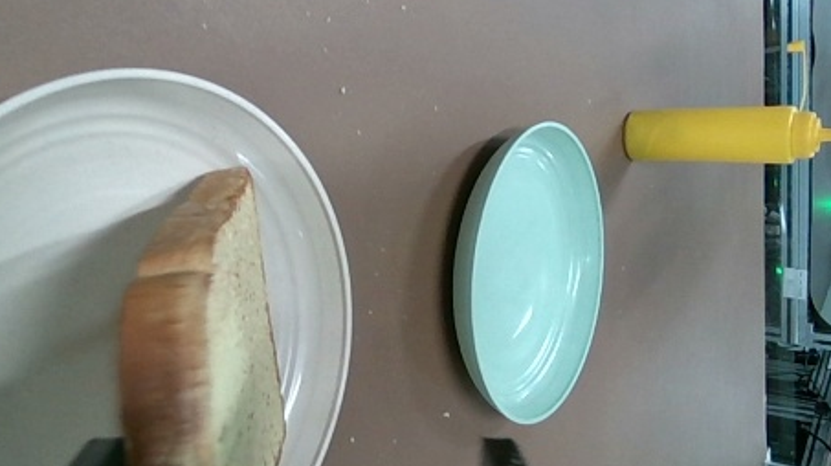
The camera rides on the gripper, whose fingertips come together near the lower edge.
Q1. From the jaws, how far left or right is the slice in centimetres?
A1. left by 1.8 centimeters

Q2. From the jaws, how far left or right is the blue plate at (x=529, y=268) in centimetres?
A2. right by 13.9 centimeters

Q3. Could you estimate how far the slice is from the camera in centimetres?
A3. ~13.4 centimeters

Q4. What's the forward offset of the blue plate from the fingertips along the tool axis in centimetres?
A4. ~34.5 centimeters

